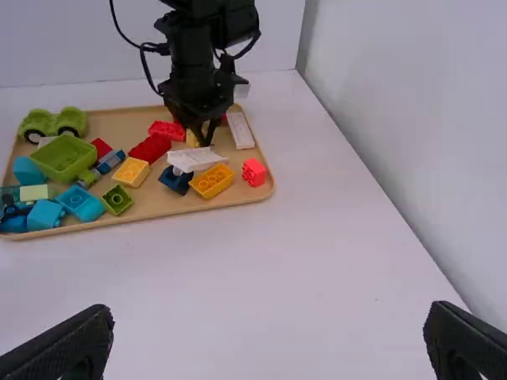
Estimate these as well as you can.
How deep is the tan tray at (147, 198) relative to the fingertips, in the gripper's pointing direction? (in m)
Around 0.358 metres to go.

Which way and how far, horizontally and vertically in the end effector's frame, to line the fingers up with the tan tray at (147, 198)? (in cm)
Go 17.9 centimetres left and 13.1 centimetres down.

